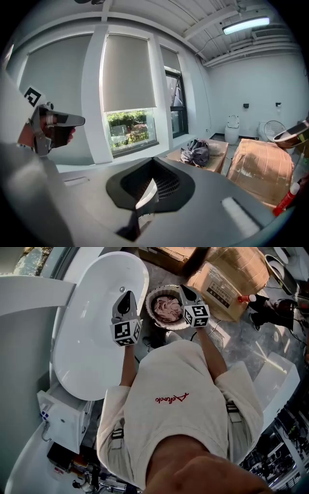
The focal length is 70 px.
When pixel (128, 143) and pixel (189, 100) are compared by camera distance, the farther is pixel (189, 100).
When pixel (172, 99) and pixel (208, 137) are compared by camera distance, the farther is pixel (208, 137).
When pixel (106, 138) and pixel (180, 145) are compared by camera distance, the farther is pixel (180, 145).
The distance of pixel (172, 99) from pixel (144, 88) is about 0.9 m.
Pixel (128, 143) and pixel (208, 137) are 2.3 m apart.
The camera is separated from pixel (144, 88) by 1.1 m.
As the crow flies, pixel (106, 138) to pixel (189, 100) is 1.7 m.
